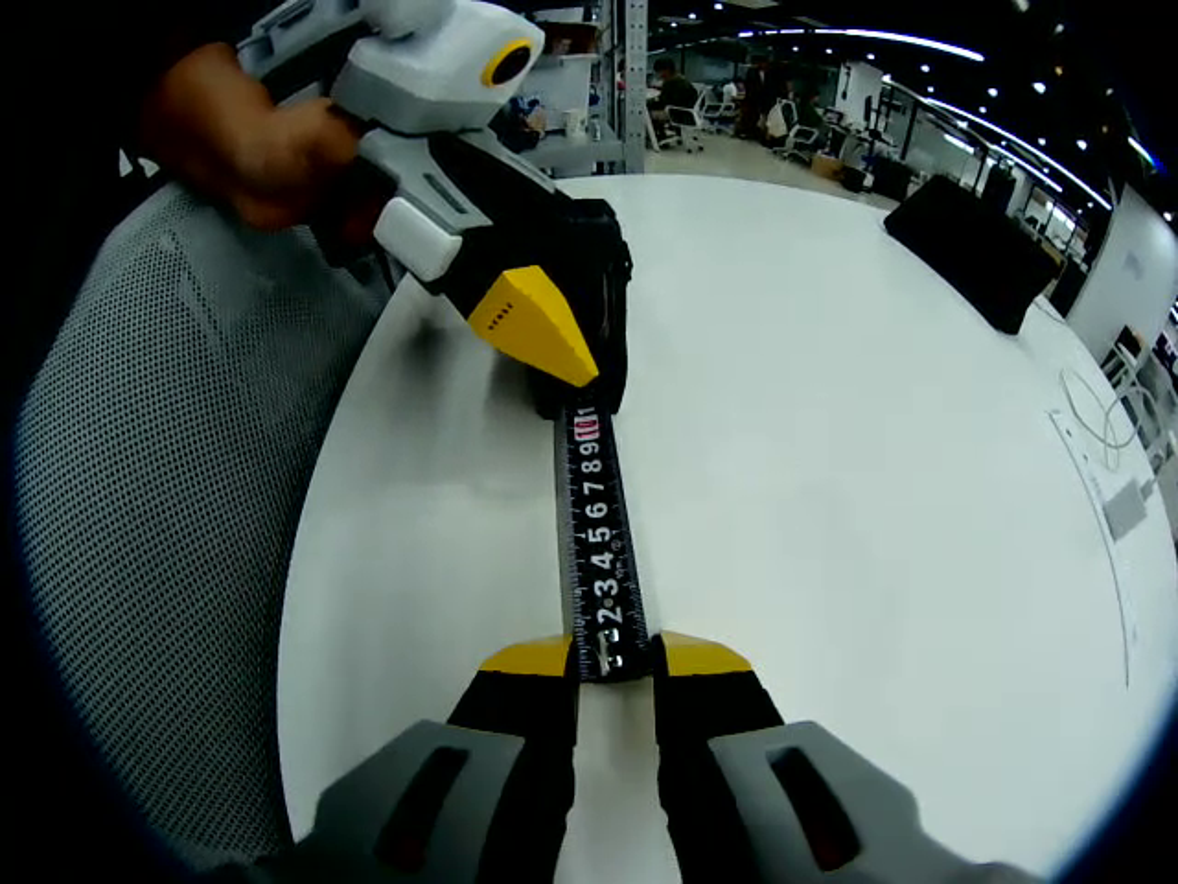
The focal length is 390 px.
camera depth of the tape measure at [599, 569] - 127 mm.
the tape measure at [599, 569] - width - 25 mm.
